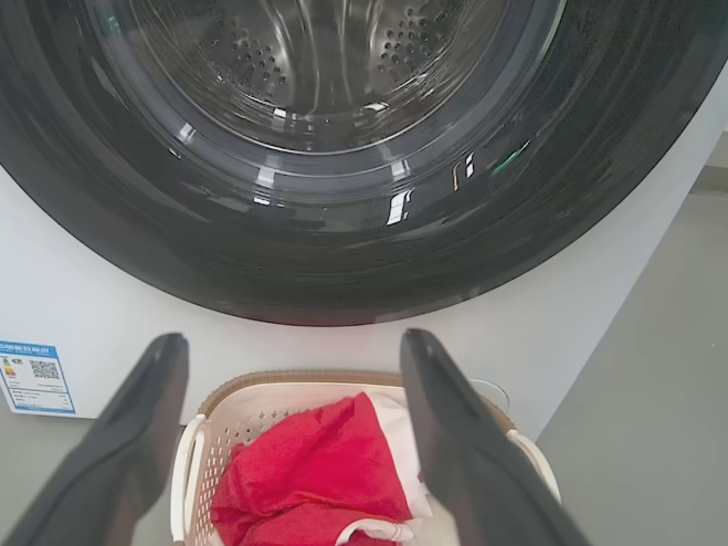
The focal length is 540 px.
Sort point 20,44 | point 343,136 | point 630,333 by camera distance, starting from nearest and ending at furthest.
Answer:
point 20,44 → point 343,136 → point 630,333

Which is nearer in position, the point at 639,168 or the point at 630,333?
the point at 639,168

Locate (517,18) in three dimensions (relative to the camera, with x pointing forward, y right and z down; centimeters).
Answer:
(37.7, 10.2, -16.9)

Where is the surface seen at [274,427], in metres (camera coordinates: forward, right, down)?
(0.507, -0.085, 0.151)

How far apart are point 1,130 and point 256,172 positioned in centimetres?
19.0

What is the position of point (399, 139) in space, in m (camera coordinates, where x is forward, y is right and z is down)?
(0.446, 0.029, -0.106)

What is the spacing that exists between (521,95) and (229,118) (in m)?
0.22

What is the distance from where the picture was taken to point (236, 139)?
0.44m

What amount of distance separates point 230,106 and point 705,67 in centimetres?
32.4

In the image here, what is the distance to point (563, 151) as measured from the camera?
1.274 ft

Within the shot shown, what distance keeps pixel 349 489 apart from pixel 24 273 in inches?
14.09

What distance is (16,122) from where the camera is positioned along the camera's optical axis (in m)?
0.34

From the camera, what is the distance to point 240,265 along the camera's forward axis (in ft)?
1.39

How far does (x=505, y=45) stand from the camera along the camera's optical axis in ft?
1.28

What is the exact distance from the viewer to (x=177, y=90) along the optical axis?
41.2cm

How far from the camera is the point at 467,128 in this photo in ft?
1.42

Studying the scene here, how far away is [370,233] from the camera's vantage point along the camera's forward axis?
42.7cm

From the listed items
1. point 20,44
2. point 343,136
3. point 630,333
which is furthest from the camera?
point 630,333

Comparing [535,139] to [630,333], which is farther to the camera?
[630,333]

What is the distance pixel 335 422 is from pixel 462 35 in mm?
350

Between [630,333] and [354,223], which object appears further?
[630,333]

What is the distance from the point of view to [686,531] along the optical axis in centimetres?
63.9

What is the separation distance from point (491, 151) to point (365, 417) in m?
0.27
